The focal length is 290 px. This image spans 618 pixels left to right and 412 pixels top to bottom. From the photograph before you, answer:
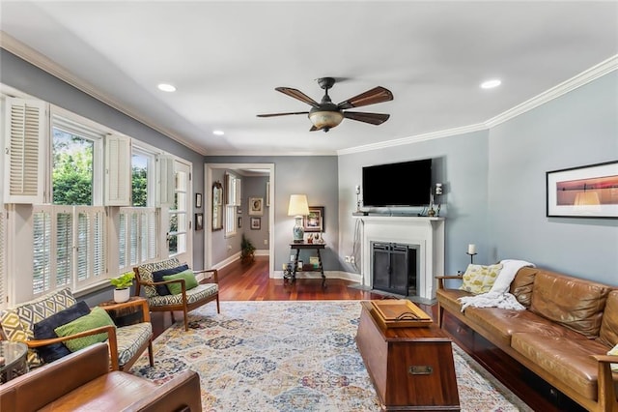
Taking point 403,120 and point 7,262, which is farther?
point 403,120

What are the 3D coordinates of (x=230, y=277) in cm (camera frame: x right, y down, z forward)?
(-161, 145, 595)

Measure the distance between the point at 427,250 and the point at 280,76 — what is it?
11.0ft

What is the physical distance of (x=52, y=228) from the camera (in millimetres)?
2486

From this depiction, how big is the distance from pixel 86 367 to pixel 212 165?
4.61m

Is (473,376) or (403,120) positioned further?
(403,120)

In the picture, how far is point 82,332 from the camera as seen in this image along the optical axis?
1.95 m

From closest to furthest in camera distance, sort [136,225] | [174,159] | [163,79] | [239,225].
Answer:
1. [163,79]
2. [136,225]
3. [174,159]
4. [239,225]

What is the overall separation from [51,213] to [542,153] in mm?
4745

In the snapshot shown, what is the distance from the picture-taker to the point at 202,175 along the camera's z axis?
19.1 feet

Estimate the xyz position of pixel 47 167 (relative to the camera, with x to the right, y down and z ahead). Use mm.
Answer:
(-2089, -305, 2332)

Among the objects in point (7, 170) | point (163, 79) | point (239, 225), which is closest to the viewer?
point (7, 170)

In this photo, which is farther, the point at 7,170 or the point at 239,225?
the point at 239,225

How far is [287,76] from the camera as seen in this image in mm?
2561

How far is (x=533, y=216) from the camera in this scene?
3.21 meters

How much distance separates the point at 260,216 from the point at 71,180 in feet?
19.3

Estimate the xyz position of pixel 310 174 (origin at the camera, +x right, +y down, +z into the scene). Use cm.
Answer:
(3, -63, 586)

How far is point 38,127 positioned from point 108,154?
3.11 feet

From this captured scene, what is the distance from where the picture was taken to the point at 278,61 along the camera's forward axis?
230 centimetres

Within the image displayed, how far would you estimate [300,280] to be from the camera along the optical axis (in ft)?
18.6

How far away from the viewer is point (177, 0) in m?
1.62

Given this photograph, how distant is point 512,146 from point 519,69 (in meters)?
1.35

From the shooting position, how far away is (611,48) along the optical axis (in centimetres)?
214
